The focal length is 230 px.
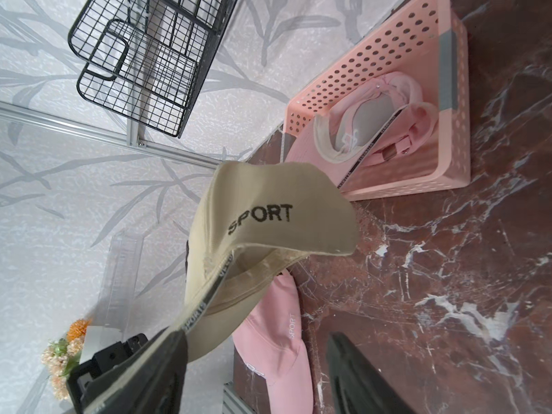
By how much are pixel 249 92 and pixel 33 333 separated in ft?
2.632

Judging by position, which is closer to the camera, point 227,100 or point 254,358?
point 254,358

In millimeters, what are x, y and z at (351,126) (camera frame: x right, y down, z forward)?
(119, -121, 388)

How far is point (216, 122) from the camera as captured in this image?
0.713 metres

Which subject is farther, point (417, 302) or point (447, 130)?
point (417, 302)

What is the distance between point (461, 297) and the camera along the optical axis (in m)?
0.284

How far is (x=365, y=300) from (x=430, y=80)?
0.311 m

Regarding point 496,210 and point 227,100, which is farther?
point 227,100

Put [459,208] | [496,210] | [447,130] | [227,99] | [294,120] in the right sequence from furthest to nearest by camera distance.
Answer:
[227,99] → [294,120] → [459,208] → [496,210] → [447,130]

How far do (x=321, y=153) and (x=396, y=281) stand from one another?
8.56 inches

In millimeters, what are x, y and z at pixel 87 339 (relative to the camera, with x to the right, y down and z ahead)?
(-450, 294, 510)

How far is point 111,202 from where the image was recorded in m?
0.699

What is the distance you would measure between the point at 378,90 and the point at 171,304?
30.22 inches

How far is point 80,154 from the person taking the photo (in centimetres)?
68.3

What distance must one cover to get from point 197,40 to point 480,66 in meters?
0.438

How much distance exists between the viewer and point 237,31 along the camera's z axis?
46.6cm

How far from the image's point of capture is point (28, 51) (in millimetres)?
469

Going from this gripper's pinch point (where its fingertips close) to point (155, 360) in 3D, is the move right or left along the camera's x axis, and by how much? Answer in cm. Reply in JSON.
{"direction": "left", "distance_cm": 3.1}

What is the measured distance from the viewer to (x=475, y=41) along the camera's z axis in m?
0.312

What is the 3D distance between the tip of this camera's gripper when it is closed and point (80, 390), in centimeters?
20.8

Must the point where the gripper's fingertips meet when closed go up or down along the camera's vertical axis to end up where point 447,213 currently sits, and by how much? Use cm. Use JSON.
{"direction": "up", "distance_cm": 4.4}

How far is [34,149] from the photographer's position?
2.040ft

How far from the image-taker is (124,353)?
0.222 m

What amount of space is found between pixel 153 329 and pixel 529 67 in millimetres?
905

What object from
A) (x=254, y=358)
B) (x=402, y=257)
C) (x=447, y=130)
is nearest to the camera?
(x=447, y=130)

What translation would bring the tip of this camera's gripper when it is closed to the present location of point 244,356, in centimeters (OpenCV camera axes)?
(-5.8, 23.3, 37.2)

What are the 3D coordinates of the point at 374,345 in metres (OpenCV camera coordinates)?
(0.144, 0.191, 0.358)
